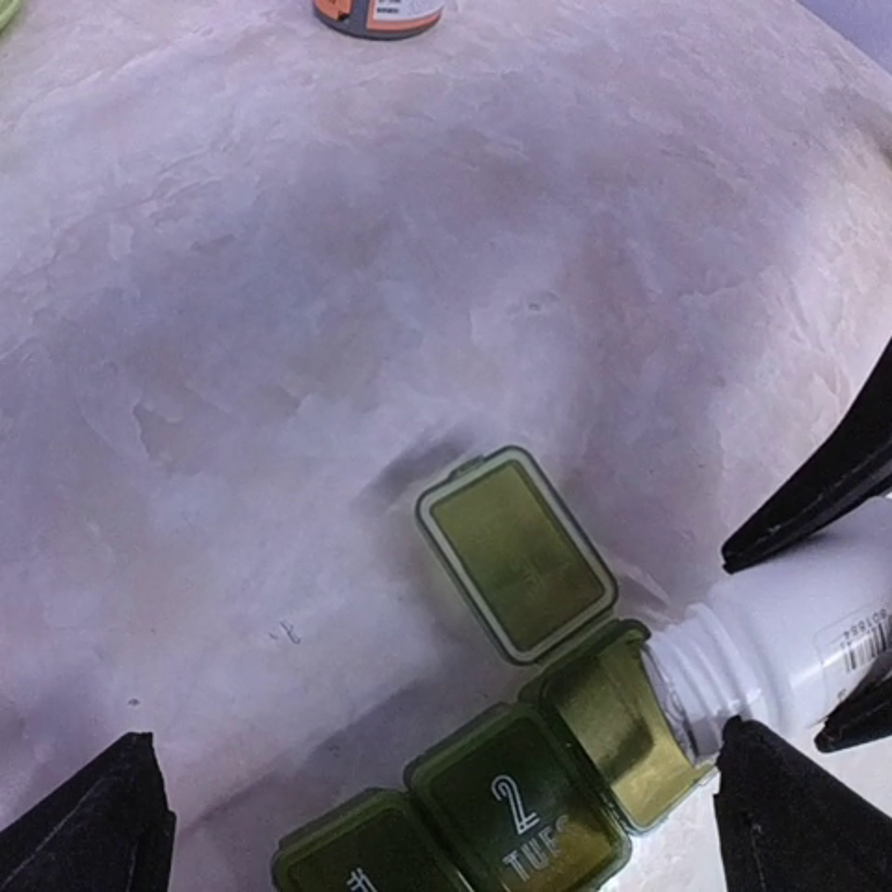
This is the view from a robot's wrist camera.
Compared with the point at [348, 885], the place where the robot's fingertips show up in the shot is higher.
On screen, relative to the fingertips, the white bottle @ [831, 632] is higher.
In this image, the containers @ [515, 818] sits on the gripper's right.
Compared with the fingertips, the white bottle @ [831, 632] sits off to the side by 0.062 meters to the right.
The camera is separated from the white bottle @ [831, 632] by 0.089 meters.
